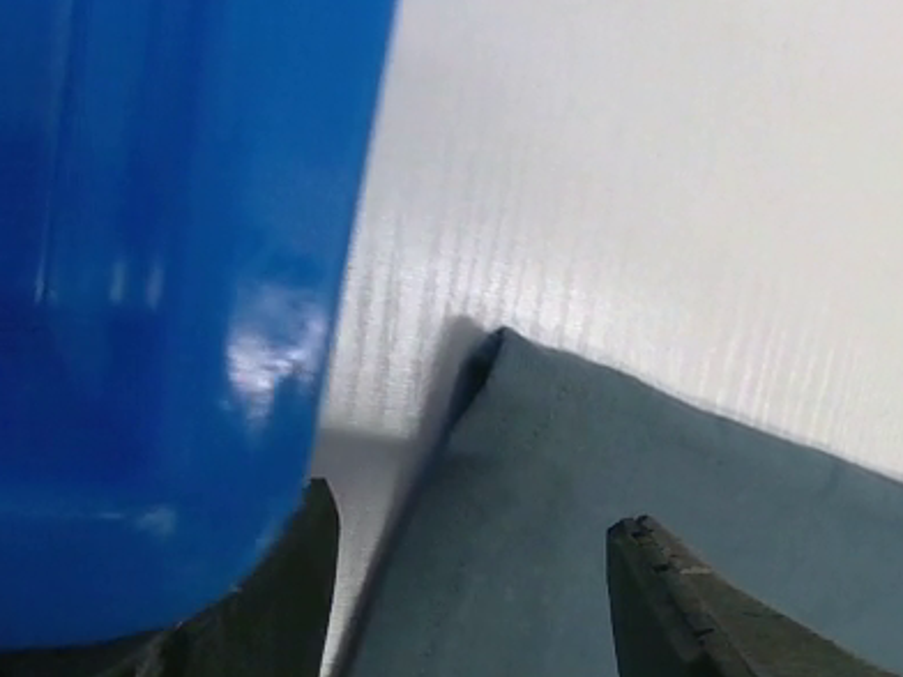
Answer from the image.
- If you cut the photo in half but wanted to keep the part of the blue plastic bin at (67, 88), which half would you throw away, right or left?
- Right
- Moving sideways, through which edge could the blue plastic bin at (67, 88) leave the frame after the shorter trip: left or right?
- Left
